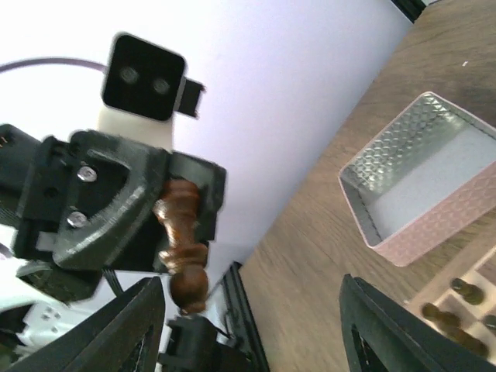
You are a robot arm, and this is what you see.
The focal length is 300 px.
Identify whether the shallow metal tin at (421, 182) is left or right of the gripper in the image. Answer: right
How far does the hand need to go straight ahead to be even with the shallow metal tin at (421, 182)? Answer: 29 centimeters
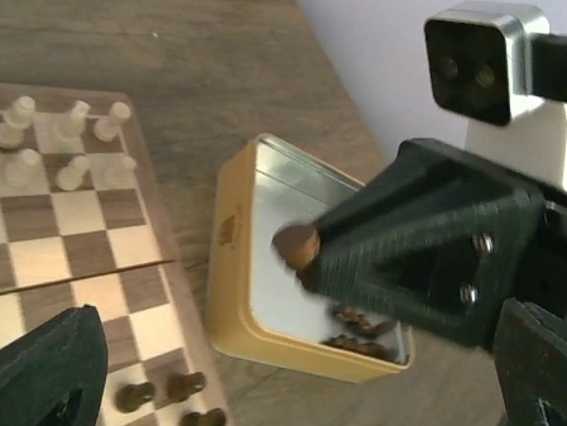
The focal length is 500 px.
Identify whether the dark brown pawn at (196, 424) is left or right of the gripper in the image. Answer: left
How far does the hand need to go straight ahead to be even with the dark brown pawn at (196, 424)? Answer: 13 centimeters
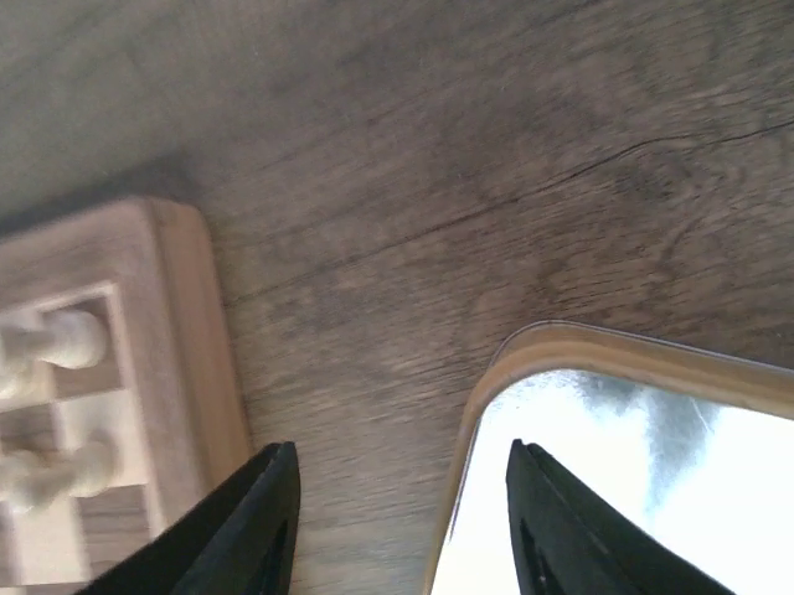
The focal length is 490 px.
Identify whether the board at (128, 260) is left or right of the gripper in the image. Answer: left
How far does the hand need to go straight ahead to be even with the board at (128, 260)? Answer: 6 centimeters
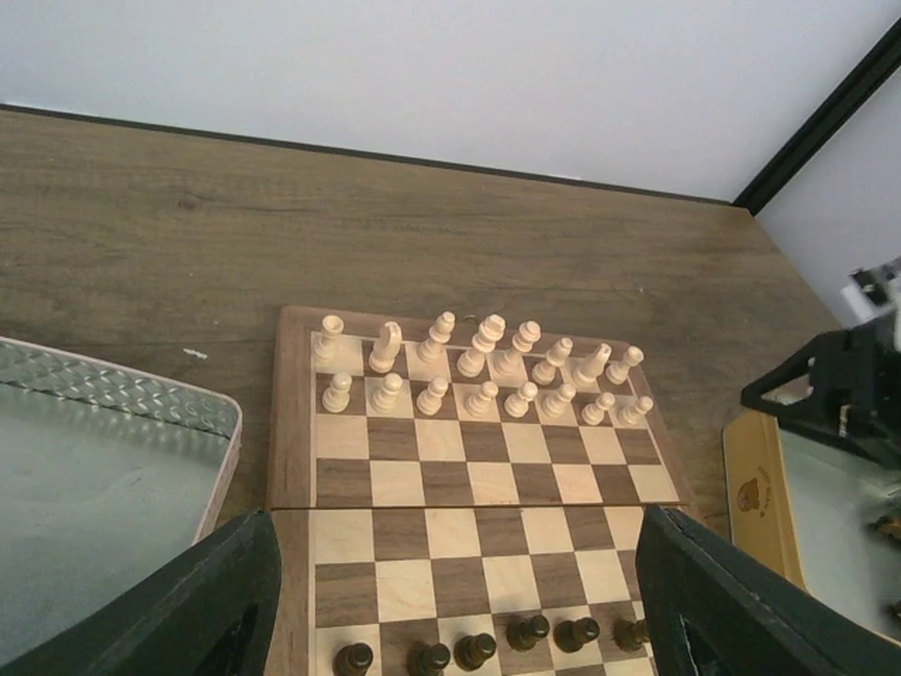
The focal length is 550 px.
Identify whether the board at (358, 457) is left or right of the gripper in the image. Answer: left
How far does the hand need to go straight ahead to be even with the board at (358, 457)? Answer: 19 centimeters
